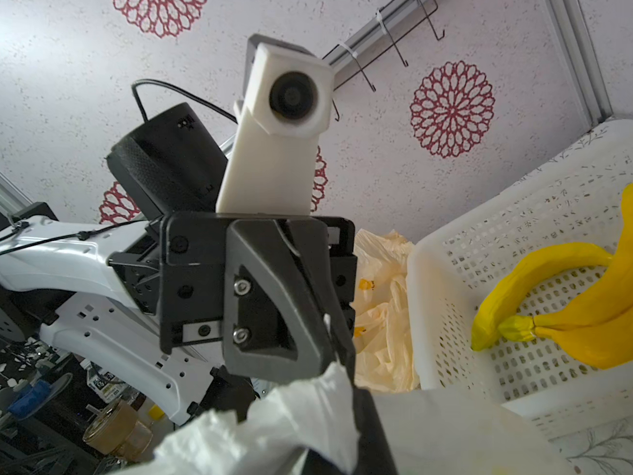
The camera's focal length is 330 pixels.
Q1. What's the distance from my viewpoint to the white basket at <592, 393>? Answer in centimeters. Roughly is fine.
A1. 20

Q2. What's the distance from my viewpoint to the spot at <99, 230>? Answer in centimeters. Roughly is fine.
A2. 31

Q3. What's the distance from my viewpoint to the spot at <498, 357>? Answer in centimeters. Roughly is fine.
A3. 36

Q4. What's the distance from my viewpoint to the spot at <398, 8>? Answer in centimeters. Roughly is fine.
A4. 53

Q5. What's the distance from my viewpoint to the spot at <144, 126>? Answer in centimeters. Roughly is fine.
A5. 19

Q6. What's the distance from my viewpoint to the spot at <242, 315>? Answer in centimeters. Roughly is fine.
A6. 15

